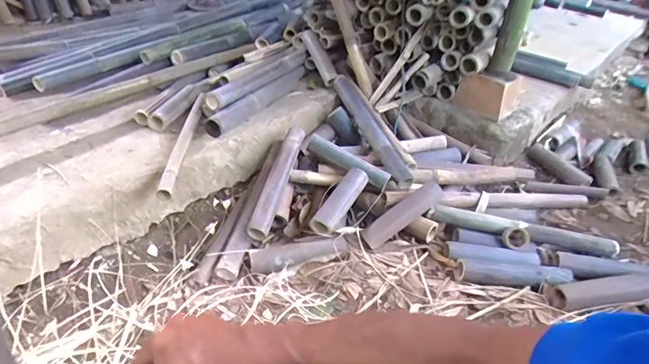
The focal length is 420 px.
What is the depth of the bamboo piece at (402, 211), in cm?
148.7
